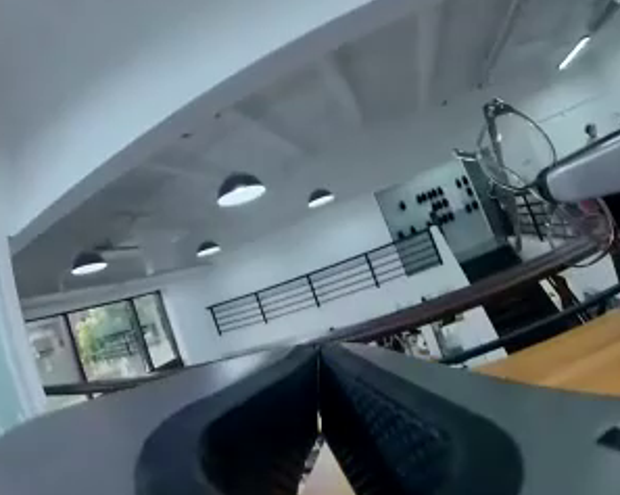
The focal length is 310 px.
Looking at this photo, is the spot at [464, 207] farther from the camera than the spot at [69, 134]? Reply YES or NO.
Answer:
YES
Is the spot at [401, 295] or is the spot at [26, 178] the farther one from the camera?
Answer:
The spot at [401, 295]
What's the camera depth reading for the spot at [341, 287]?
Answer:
~7.45 meters
